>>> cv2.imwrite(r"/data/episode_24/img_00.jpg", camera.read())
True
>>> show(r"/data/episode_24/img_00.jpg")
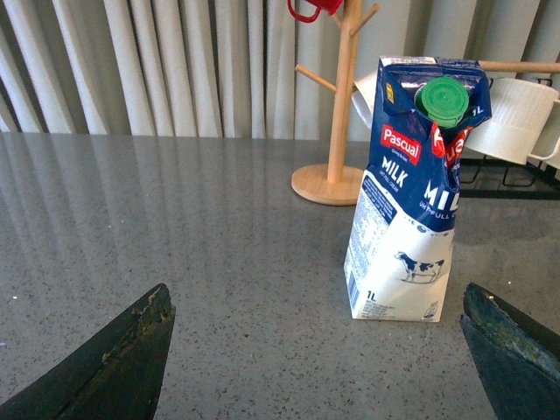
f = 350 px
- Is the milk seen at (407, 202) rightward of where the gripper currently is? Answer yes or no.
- yes
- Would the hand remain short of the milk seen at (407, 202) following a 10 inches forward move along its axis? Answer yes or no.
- no
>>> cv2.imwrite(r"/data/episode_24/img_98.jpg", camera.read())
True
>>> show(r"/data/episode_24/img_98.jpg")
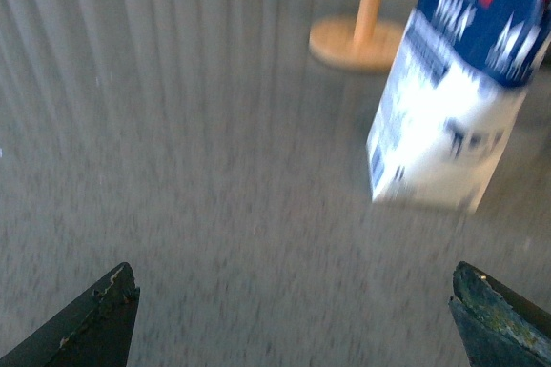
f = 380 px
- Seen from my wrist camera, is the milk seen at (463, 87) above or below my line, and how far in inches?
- up by 0.7 inches
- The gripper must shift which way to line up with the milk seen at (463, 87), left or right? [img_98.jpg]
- right
